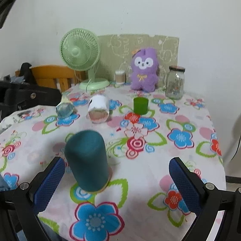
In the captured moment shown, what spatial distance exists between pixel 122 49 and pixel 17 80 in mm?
1000

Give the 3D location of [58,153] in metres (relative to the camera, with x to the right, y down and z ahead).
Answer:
(-0.156, 0.082, 0.296)

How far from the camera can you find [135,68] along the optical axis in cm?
60.3

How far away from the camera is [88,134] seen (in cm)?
18.9

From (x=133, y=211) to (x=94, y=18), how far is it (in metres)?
0.87

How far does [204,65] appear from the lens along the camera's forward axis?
526mm

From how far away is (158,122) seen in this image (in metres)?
0.40

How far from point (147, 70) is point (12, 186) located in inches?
25.89

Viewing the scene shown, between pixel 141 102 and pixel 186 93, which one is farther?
pixel 186 93

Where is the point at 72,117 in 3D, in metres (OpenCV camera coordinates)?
(-0.170, -0.011, 0.440)

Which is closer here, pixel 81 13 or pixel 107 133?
pixel 107 133

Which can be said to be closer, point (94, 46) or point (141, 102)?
point (141, 102)

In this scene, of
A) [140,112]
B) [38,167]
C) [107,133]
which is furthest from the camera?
[140,112]

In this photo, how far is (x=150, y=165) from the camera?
265 mm

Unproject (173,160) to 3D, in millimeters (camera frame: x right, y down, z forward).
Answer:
(47, 35, 105)

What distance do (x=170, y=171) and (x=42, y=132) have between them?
0.39 m

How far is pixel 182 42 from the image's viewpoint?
0.52m

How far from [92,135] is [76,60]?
1.638 feet

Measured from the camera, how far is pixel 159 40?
0.56m

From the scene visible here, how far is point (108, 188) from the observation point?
223 millimetres

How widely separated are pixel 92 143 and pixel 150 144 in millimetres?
185

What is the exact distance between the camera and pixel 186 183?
7.7 centimetres

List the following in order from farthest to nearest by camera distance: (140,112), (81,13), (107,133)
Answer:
(81,13) > (140,112) > (107,133)
